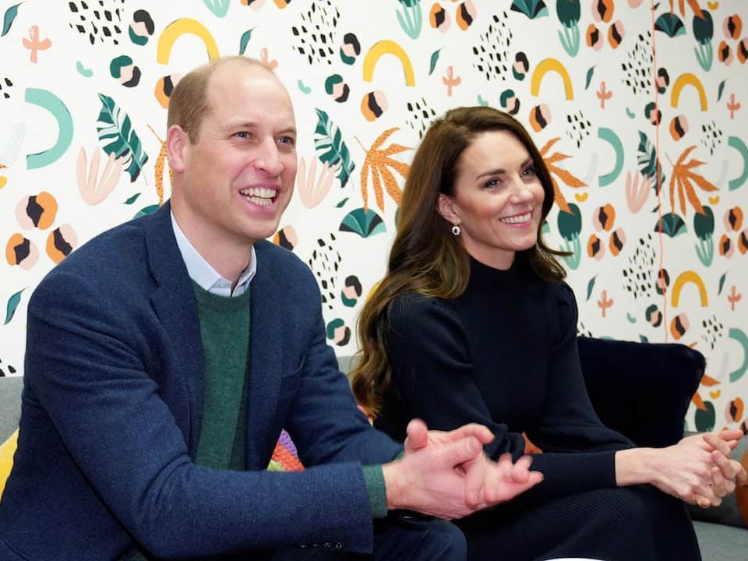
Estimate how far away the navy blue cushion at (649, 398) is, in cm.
243.8
